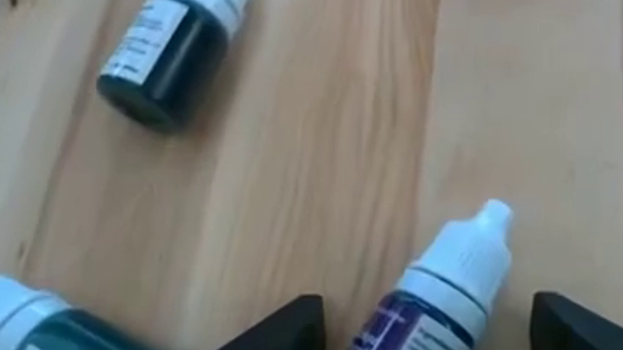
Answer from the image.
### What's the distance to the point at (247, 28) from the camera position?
about 12.3 cm

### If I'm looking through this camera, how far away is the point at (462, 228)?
about 9.5 cm

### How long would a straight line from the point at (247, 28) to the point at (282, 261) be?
about 5.0 cm

